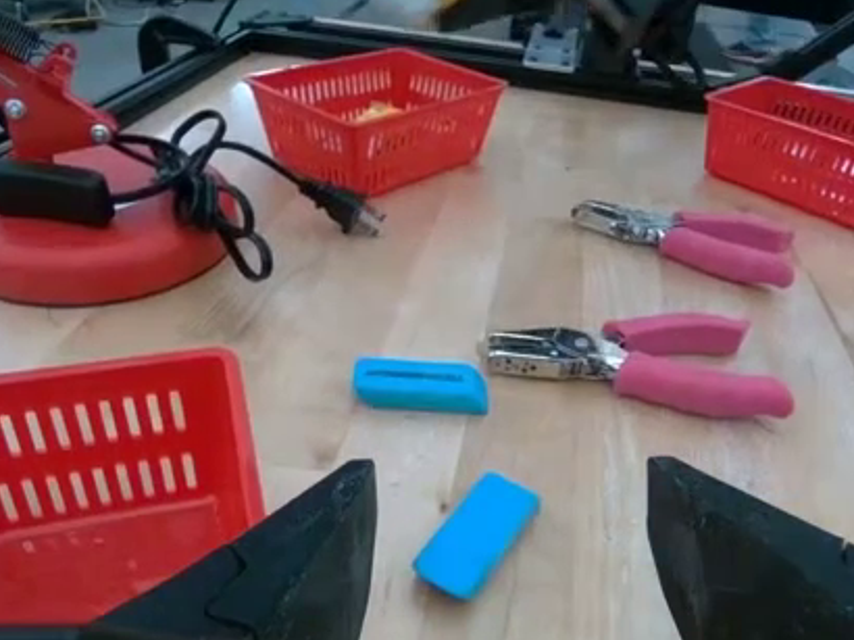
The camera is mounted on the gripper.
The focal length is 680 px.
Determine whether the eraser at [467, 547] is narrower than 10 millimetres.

No

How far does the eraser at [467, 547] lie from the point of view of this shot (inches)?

9.1 inches

